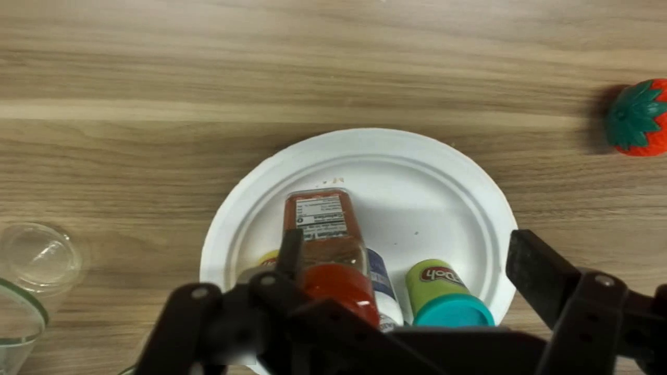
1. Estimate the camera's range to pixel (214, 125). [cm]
Around 23.4 centimetres.
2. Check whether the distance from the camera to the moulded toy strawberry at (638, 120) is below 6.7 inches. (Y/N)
N.
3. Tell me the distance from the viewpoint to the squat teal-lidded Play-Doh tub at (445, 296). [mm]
Around 238 millimetres.
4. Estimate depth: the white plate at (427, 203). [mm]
Around 262 millimetres.
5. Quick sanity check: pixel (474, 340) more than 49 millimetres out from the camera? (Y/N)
Y.
